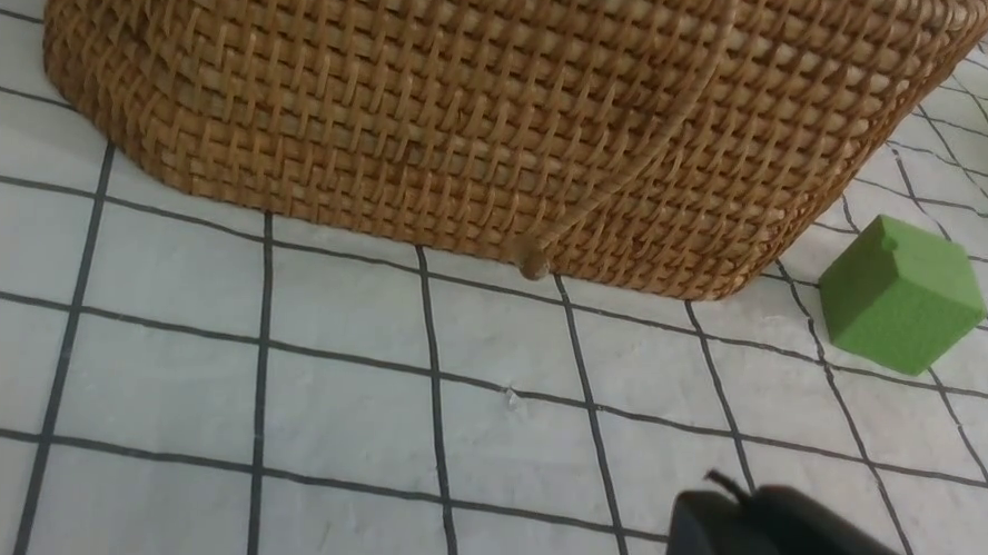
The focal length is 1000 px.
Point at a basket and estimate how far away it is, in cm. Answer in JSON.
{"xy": [472, 75], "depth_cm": 25.0}
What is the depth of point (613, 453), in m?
0.280
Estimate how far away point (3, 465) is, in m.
0.217
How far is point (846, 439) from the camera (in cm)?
31.9
